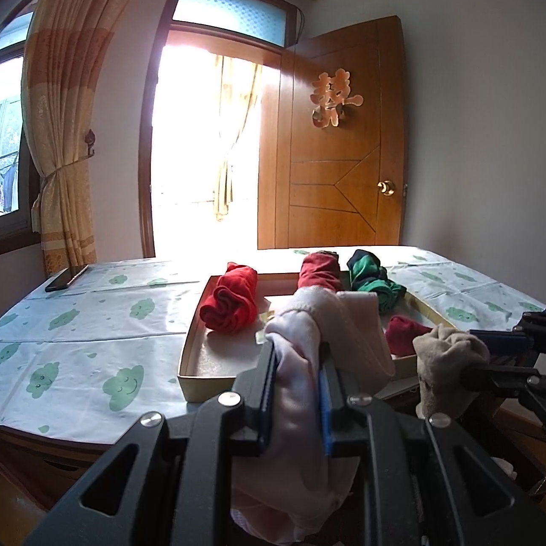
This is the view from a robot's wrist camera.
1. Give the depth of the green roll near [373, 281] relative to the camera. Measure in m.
0.378 m
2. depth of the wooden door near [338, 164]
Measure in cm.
117.7 cm
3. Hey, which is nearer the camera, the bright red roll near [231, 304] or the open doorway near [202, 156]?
The bright red roll
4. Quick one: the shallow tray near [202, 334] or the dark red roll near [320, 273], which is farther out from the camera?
The dark red roll
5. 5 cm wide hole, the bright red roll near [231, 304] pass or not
No
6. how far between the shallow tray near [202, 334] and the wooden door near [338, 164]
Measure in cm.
113.8 cm
